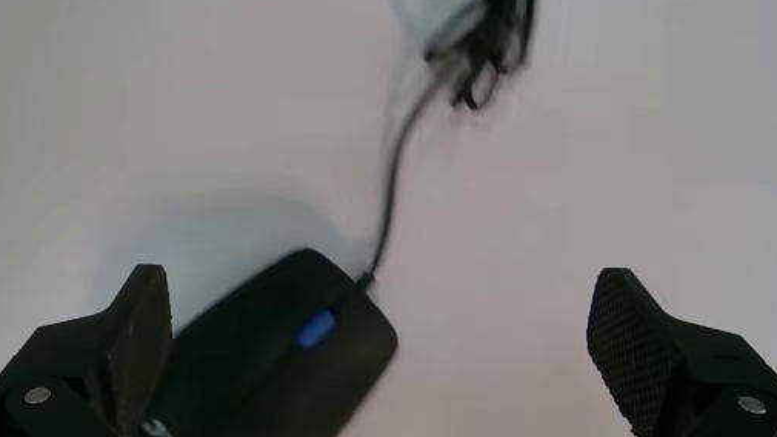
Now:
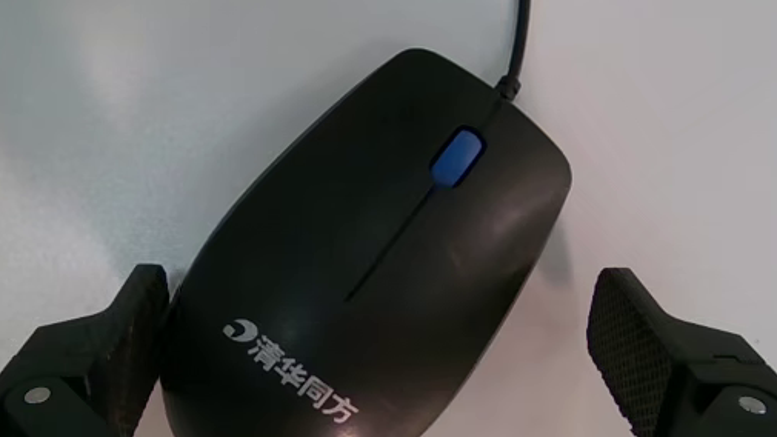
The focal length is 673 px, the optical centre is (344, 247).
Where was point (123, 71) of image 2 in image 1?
[110, 245]
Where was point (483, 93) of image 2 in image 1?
[347, 284]
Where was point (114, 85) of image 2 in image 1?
[103, 254]
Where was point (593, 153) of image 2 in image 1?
[425, 326]
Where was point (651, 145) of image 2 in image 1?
[466, 324]
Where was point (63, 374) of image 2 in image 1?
on the gripper
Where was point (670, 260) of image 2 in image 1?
[471, 405]
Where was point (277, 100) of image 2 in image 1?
[213, 274]
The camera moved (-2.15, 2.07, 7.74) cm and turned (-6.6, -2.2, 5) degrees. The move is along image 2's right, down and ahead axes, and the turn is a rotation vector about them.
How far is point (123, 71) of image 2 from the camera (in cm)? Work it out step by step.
In image 1: (110, 245)
Lens distortion: small
Without the rotation = (110, 245) rotated by (6.6, 2.2, -5) degrees = (135, 187)
Shift in y = 187 - 71 = 116 px
Pixels from centre = 187 - 247 = -60 px
Depth = (focal length * move down - pixels from centre * move ahead) / shift = (673 * 2.07 - (-60) * 7.74) / 116 = (1393.11 - (-464.4)) / 116 = 1857.51 / 116 = 16.0 cm
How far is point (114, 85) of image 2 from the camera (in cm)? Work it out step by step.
In image 1: (103, 254)
Lens distortion: small
Without the rotation = (103, 254) rotated by (6.6, 2.2, -5) degrees = (129, 196)
Shift in y = 196 - 85 = 111 px
Pixels from centre = 196 - 247 = -51 px
Depth = (focal length * move down - pixels from centre * move ahead) / shift = (673 * 2.07 - (-51) * 7.74) / 111 = (1393.11 - (-394.74)) / 111 = 1787.85 / 111 = 16.1 cm
